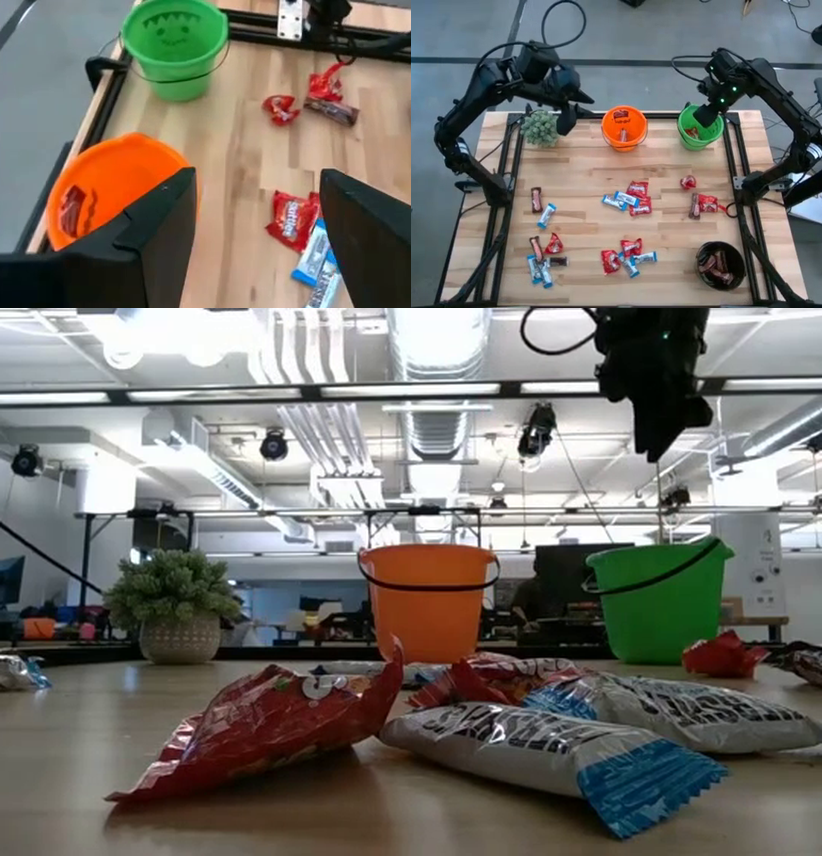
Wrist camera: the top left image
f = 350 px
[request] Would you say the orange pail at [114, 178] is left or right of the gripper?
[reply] left
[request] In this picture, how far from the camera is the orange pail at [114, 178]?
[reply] 47.2 cm
